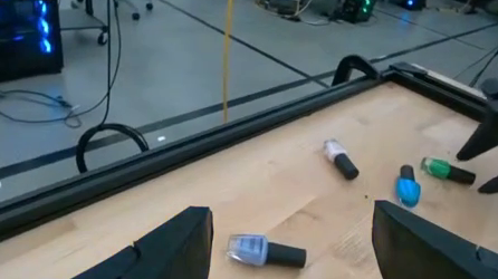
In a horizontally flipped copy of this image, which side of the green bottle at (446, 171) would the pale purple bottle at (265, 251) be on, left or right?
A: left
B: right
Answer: B: right
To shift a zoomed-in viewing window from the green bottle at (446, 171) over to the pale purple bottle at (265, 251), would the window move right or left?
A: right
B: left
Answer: B: left
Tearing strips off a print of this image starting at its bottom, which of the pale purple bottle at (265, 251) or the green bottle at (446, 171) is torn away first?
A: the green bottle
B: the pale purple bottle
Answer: B: the pale purple bottle
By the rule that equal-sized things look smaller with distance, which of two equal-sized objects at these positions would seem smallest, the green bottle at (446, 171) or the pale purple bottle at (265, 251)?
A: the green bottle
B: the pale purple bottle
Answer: A: the green bottle
